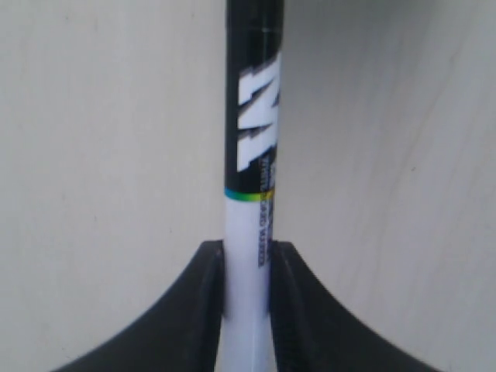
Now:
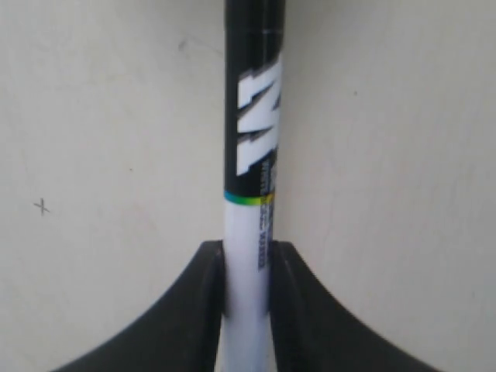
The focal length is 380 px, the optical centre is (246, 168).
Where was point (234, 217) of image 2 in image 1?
moved
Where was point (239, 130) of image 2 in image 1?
moved
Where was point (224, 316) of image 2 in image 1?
moved
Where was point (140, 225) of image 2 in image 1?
out of view
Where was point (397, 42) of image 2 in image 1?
out of view
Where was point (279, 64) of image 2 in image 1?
moved
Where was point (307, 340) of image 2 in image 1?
on the gripper
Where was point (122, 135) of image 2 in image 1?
out of view
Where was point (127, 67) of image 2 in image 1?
out of view
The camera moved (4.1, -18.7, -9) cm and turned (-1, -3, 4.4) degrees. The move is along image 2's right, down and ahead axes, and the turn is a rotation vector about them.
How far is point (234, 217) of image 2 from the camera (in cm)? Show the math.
Match in image 1: it moved, so can't triangulate
Estimated depth ≈ 9.7 cm
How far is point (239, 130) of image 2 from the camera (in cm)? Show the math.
Match in image 1: it moved, so can't triangulate
Estimated depth ≈ 8.7 cm
